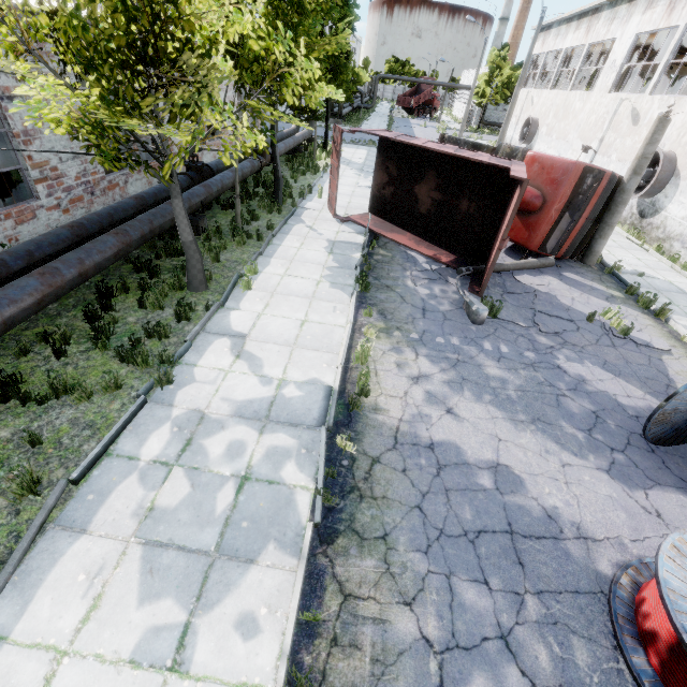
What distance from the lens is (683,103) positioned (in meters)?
14.9

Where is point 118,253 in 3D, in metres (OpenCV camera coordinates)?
(-4.90, -1.95, 7.48)

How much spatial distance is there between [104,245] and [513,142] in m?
39.0

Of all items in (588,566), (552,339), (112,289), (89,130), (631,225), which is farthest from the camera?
(631,225)

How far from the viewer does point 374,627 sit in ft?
11.9

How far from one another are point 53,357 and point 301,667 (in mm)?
6298

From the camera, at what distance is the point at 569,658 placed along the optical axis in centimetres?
360

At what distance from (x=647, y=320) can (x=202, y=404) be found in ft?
38.8

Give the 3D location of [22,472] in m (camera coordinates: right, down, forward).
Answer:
(-3.90, 1.57, 4.17)

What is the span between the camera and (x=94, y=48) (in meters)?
3.68

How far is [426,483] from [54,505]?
15.8ft

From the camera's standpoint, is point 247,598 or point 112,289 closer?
point 247,598

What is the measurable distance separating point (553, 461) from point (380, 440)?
2.83 meters

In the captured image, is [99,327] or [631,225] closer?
[99,327]

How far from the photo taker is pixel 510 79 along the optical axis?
46812 millimetres

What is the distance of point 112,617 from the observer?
3.47 m

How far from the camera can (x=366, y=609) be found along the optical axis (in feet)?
12.3

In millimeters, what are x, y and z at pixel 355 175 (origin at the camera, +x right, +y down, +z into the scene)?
(726, -9881, 20203)

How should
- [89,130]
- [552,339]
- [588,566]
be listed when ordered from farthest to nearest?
[552,339], [89,130], [588,566]

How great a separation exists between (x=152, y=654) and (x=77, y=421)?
3.43m

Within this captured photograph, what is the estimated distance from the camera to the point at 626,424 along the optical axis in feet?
21.0

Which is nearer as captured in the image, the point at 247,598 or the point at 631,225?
the point at 247,598

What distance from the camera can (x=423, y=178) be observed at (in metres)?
12.1
